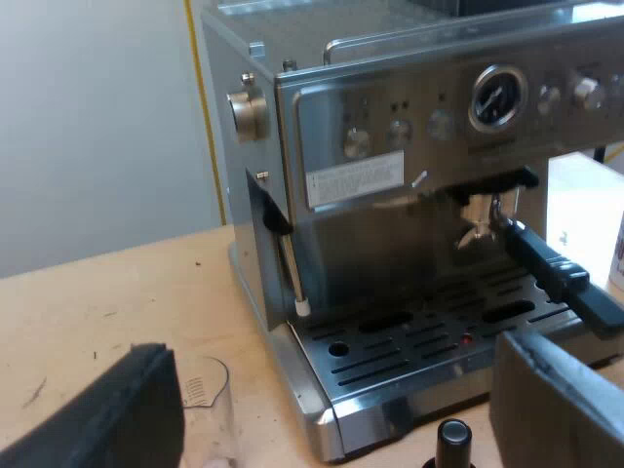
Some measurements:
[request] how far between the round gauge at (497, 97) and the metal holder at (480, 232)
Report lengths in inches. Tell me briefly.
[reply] Estimated: 6.3 inches.
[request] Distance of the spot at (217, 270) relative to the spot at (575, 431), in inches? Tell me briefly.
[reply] 26.5 inches
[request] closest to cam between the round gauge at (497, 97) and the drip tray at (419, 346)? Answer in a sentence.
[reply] The nearer one is the round gauge.
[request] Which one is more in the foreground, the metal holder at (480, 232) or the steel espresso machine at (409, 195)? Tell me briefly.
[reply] The steel espresso machine, I think.
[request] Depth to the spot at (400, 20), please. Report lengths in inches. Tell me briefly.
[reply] About 17.4 inches.
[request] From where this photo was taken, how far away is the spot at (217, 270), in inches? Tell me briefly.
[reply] About 29.1 inches from the camera.
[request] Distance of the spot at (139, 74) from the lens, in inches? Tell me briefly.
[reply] Around 44.6 inches.
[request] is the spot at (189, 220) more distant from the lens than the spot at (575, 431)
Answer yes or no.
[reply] Yes.
